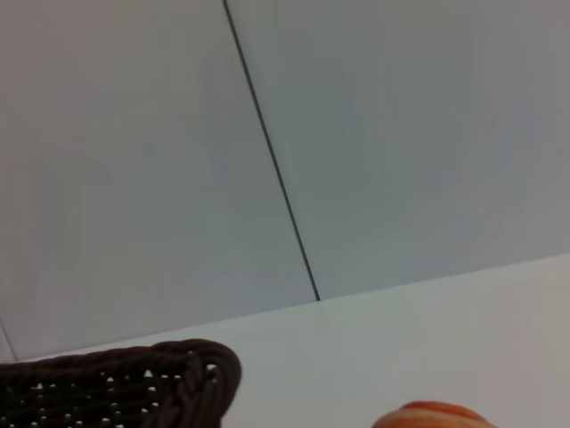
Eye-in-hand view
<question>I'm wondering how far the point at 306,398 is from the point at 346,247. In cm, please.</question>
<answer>approx 15.6 centimetres</answer>
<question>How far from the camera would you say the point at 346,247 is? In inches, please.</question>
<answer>20.1 inches, roughly.</answer>
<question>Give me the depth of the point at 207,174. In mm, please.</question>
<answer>Close to 499 millimetres.</answer>
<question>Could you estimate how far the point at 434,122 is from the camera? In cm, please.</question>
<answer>Estimated at 45.3 centimetres.</answer>
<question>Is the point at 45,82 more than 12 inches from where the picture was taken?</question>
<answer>Yes</answer>
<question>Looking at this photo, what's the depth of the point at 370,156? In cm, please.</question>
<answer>It's roughly 47.1 centimetres from the lens.</answer>
